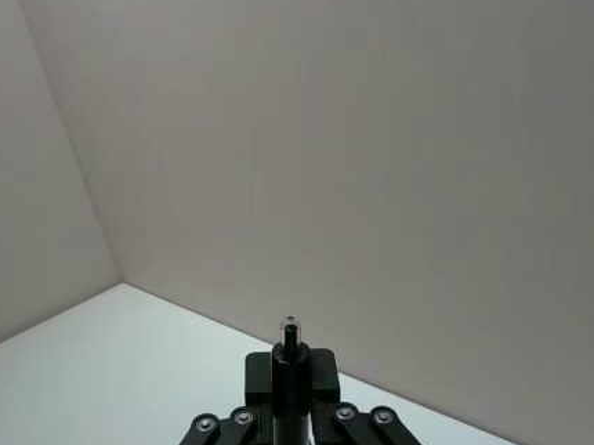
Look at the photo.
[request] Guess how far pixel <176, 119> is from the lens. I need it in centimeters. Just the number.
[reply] 61
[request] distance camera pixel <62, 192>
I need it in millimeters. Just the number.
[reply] 854
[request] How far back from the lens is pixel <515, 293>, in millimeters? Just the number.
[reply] 381
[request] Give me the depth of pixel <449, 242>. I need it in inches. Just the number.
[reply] 16
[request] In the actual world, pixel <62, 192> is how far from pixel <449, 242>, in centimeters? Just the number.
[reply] 67
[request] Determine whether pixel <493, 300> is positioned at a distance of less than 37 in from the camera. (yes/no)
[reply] Yes.
